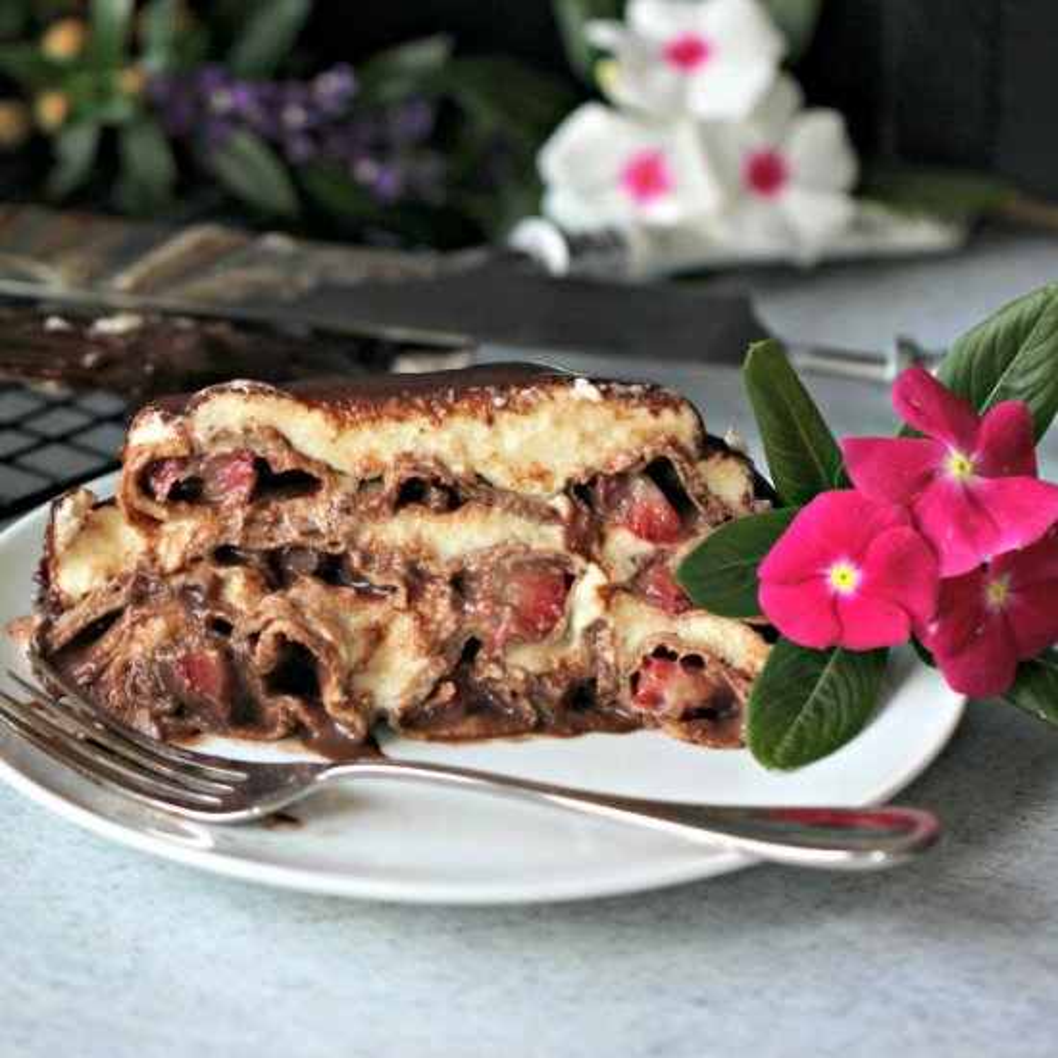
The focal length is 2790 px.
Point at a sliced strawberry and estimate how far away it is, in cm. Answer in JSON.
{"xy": [637, 506], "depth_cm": 51.3}
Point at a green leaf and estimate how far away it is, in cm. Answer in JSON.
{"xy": [791, 428], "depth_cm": 51.6}
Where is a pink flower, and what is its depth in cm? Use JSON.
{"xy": [849, 576], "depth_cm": 49.5}
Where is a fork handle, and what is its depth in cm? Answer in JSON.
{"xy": [712, 824], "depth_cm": 45.9}
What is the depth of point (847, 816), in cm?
45.9
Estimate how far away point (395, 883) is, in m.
0.456
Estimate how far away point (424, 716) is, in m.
0.517
